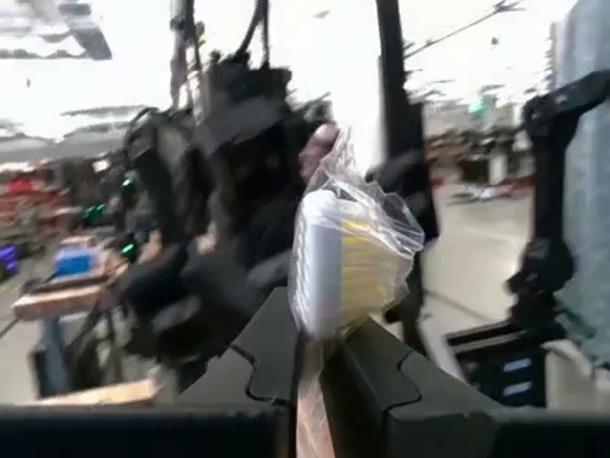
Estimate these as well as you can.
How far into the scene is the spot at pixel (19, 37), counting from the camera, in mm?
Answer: It's about 4114 mm away.
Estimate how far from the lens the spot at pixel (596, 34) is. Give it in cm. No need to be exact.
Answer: It's 217 cm away.
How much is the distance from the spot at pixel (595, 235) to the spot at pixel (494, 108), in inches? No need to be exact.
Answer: Straight line: 148 in.
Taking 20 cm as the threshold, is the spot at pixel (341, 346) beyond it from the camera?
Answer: No.
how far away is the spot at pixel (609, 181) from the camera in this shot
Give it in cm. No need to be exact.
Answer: I'd estimate 211 cm.
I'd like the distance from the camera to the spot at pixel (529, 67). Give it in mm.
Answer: I'd say 5508 mm.
